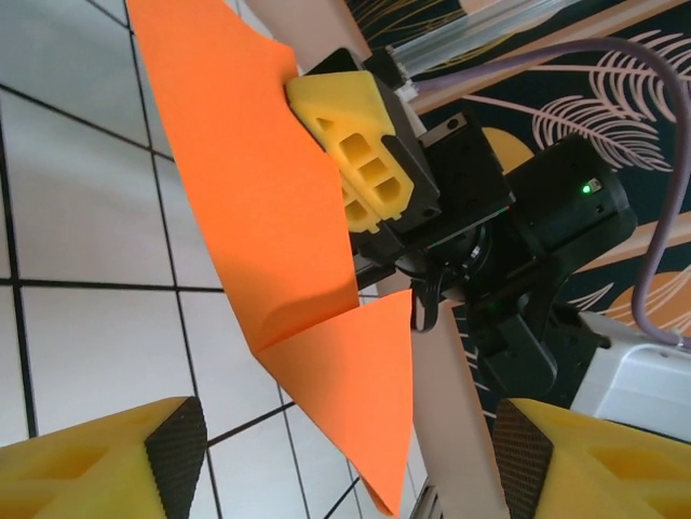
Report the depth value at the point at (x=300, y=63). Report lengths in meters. 0.731 meters
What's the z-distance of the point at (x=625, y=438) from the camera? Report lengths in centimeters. 7.1 centimeters
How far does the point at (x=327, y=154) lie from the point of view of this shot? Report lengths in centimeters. 15.8 centimeters
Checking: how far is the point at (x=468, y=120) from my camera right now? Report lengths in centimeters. 20.7 centimeters
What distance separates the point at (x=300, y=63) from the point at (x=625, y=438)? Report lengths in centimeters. 76.7 centimeters
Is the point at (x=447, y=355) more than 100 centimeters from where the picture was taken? no
